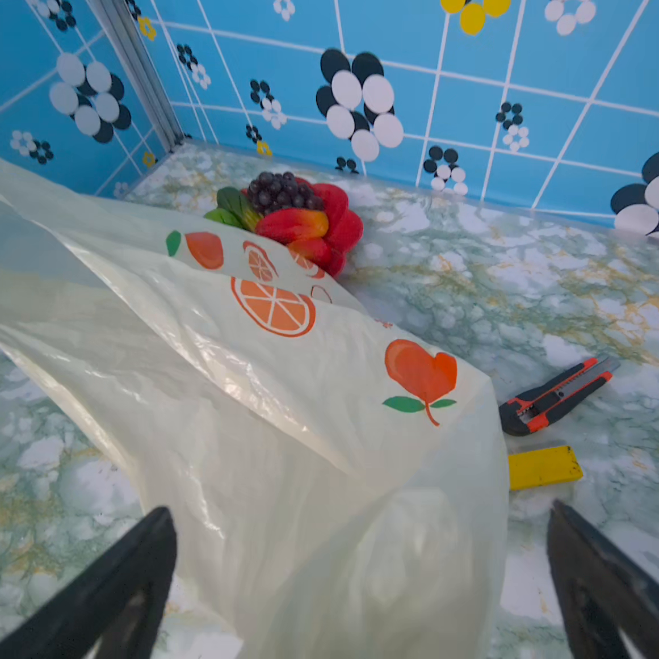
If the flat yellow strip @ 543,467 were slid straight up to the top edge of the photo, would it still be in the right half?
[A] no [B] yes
B
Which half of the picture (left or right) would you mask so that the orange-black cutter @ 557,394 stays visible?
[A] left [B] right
A
